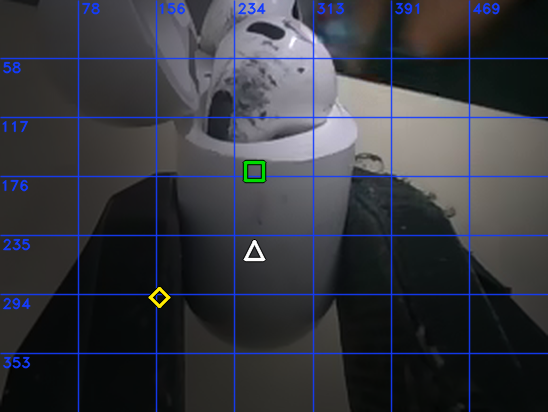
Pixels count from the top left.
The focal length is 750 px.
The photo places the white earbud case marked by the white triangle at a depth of 3.1 inches.
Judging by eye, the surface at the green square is 2.9 inches from the camera.
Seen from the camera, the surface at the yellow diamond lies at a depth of 2.7 inches.
